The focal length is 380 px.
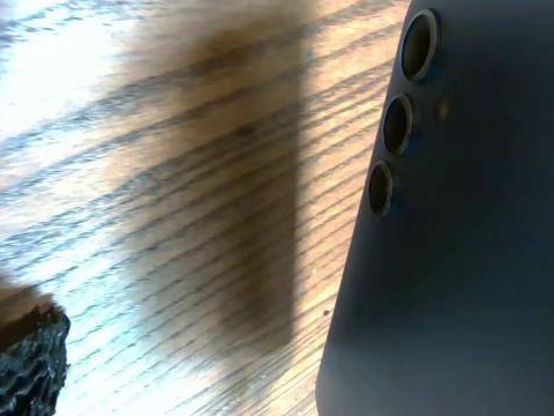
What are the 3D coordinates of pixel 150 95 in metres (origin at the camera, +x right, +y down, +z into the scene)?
(-0.030, -0.026, 0.085)

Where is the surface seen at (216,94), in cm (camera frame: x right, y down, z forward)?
(-1.6, -3.0, 9.7)

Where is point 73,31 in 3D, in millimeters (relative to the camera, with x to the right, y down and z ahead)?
(-40, -35, 70)

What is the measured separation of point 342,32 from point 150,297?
101 mm

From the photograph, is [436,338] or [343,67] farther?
[343,67]

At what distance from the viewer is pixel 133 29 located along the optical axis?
0.254 ft

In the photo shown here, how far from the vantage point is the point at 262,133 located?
0.371 feet

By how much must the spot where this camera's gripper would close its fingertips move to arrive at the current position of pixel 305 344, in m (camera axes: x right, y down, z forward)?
(0.023, 0.031, 0.085)

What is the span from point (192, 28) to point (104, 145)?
0.034 metres

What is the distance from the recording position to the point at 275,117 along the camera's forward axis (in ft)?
0.374

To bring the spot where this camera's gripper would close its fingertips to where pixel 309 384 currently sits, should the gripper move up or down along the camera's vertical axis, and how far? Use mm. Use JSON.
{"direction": "down", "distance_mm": 59}

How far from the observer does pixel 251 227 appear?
0.408 feet

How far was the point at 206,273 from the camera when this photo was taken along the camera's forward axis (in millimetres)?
119

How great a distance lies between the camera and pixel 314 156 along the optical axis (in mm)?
134

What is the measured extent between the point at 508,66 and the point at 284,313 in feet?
0.401

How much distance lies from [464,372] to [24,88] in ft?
0.306

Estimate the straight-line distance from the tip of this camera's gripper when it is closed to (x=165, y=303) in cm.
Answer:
3.0

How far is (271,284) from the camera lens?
14.4cm

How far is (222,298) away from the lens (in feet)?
0.421

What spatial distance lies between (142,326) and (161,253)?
24 millimetres

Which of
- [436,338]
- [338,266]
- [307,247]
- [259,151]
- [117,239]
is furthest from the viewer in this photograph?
[338,266]

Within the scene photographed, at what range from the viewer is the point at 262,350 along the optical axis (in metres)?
0.157

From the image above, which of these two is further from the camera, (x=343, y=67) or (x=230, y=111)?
(x=343, y=67)

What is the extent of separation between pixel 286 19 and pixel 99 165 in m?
0.064

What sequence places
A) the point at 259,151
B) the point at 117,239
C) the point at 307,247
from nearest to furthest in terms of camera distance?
the point at 117,239
the point at 259,151
the point at 307,247

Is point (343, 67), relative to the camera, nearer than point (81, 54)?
No

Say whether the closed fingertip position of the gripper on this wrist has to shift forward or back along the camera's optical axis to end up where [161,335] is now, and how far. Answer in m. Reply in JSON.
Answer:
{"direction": "forward", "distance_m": 0.020}
